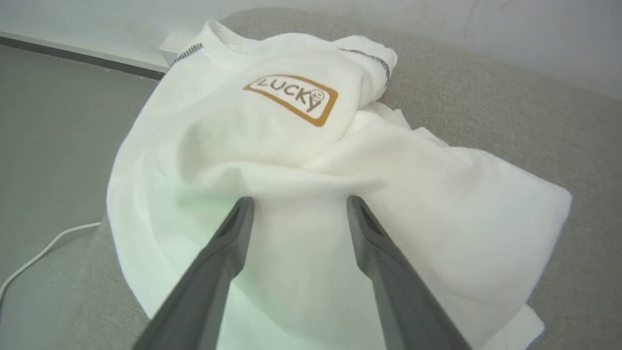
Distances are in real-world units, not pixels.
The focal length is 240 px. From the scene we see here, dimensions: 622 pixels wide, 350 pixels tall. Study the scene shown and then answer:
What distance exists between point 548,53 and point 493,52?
6.7 cm

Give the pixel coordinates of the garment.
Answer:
(311, 234)

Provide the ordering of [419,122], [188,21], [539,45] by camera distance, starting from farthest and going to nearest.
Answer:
[188,21], [539,45], [419,122]

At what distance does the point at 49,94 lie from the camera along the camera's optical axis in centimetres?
73.0

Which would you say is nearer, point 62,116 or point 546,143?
point 546,143

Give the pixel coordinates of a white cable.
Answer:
[43, 253]

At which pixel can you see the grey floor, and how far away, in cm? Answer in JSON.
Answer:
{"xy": [48, 146], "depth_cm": 65.1}

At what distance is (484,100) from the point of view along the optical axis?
241mm

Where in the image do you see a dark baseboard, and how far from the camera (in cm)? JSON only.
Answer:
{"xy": [77, 55], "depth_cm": 76.1}

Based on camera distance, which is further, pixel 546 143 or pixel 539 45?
pixel 539 45

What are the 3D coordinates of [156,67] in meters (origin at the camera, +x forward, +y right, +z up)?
(0.687, -0.450, 0.300)

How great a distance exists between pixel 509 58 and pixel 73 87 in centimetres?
114.2

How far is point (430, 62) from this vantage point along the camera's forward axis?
0.781 feet

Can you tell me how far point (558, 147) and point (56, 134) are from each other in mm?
1098

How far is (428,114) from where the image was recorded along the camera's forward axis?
0.239 meters

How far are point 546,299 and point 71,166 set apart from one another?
950 mm

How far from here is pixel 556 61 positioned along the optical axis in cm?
31.3

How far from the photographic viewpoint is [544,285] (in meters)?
0.170

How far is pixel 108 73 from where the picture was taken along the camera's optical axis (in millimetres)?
765

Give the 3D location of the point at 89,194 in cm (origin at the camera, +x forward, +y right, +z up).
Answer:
(59.3, -56.4, -6.4)

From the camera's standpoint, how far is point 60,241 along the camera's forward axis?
0.538 meters
